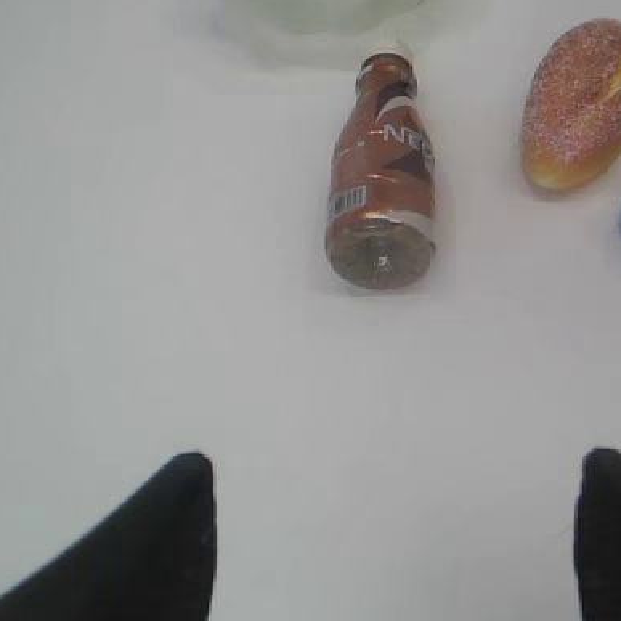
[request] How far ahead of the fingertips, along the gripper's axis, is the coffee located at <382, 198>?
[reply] 28.1 cm
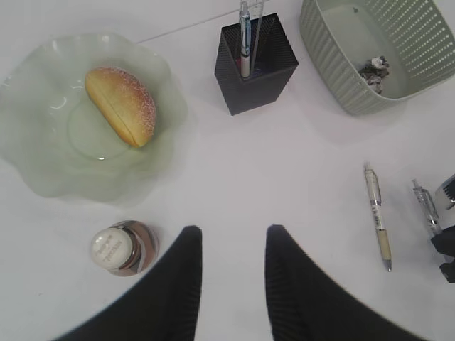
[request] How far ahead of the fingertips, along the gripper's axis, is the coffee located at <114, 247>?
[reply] 13.6 cm
